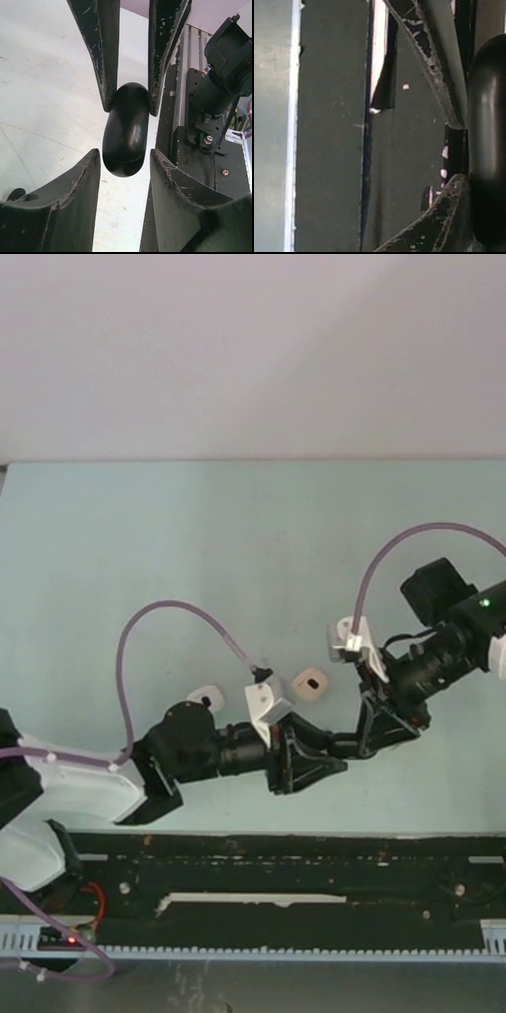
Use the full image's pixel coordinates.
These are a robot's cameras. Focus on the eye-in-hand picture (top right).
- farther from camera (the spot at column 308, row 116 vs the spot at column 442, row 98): The spot at column 308, row 116.
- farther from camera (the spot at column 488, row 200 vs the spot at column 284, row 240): The spot at column 284, row 240.
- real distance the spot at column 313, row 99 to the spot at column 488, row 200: 10 inches.
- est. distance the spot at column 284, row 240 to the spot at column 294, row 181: 2 inches.
